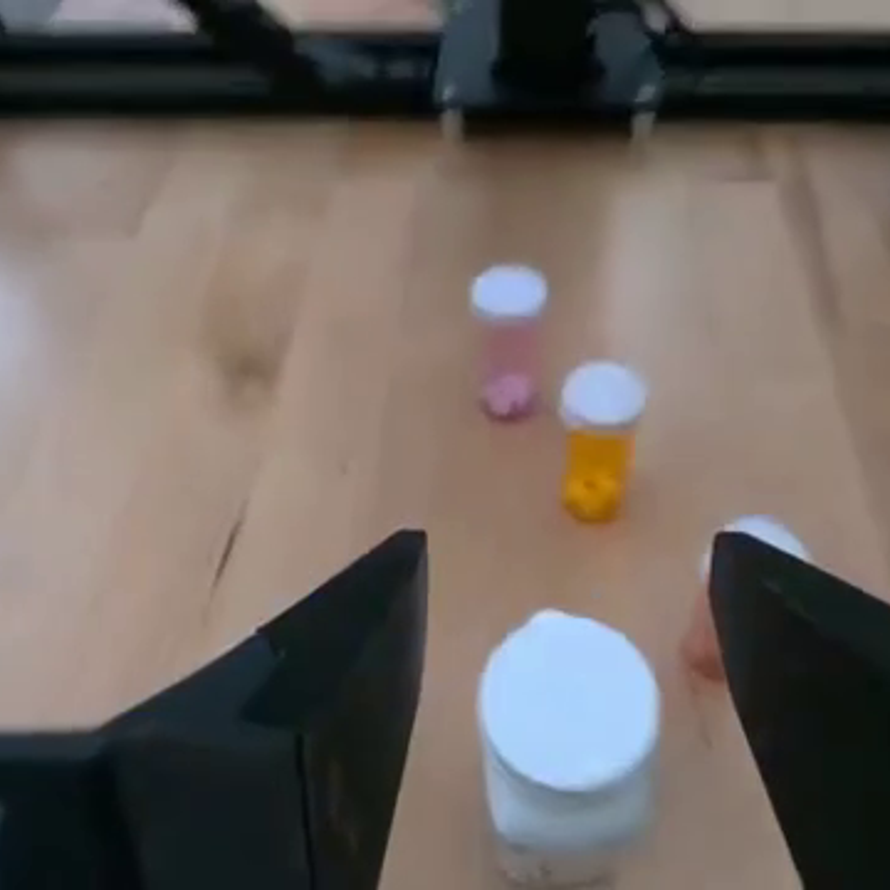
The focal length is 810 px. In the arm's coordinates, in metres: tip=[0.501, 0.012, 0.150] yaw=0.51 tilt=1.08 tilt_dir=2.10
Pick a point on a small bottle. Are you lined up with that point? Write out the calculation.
Small bottle: pixel (510, 285)
Going straight down, the gripper lands at: (562, 768)
Gap right in the picture ≈ -0.011 m
Gap up in the picture ≈ 0.172 m
Picture right, in the arm's axes = (cos(yaw), sin(yaw)) = (cos(0.51), sin(0.51)) = (0.873, 0.488)
Picture up, in the arm's axes = (-sin(yaw), cos(yaw)) = (-0.488, 0.873)
Move = gap right · picture right + gap up · picture up = -0.011 · (0.873, 0.488) + 0.172 · (-0.488, 0.873) = (-0.094, 0.145) m
Target = tip + move = (0.501, 0.012) + (-0.094, 0.145) = (0.407, 0.157) m
Distance to move = √((-0.094)² + 0.145²) = 0.173 m
Lined up (within 0.02 m)? 0.173 ≥ 0.02, so no
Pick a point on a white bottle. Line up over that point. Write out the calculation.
White bottle: pixel (569, 693)
Going straight down, the gripper lands at: (562, 768)
Gap right in the picture ≈ 0.002 m
Gap up in the picture ≈ 0.015 m
Picture right, in the arm's axes = (cos(yaw), sin(yaw)) = (cos(0.51), sin(0.51)) = (0.873, 0.488)
Picture up, in the arm's axes = (-sin(yaw), cos(yaw)) = (-0.488, 0.873)
Move = gap right · picture right + gap up · picture up = 0.002 · (0.873, 0.488) + 0.015 · (-0.488, 0.873) = (-0.006, 0.014) m
Target = tip + move = (0.501, 0.012) + (-0.006, 0.014) = (0.495, 0.026) m
Distance to move = √((-0.006)² + 0.014²) = 0.015 m
Lined up already (within 0.02 m)? 0.015 < 0.02, so yes
